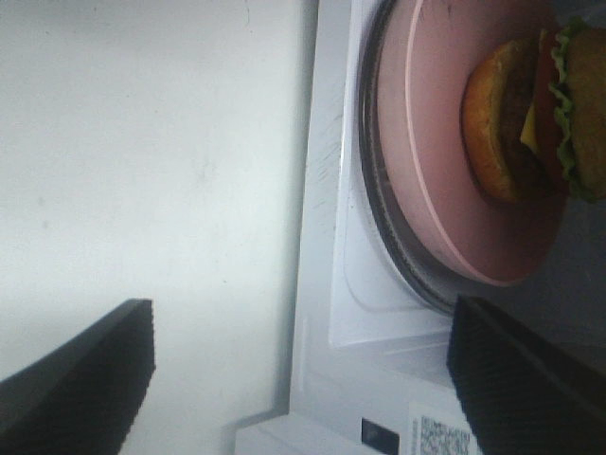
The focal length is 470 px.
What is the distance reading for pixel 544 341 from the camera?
95 mm

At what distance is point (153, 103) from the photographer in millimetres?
234

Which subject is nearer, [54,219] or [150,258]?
[54,219]

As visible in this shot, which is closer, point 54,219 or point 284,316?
point 54,219

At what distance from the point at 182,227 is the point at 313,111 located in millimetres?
97

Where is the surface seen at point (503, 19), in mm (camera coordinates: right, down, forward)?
(137, -130, 328)

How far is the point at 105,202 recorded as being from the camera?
0.723ft

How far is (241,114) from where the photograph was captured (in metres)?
0.265

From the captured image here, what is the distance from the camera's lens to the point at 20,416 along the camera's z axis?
0.068 meters

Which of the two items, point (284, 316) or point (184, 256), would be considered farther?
point (284, 316)

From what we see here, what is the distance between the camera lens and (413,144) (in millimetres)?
220

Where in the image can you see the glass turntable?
(379, 227)

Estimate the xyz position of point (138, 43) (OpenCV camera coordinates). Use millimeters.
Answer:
(-79, -80, 229)

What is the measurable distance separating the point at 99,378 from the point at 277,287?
0.195m

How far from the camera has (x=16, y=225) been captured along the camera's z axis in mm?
198

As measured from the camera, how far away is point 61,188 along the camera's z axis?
208 mm

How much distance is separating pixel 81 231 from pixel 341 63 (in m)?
0.153

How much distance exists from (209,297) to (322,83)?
0.434ft
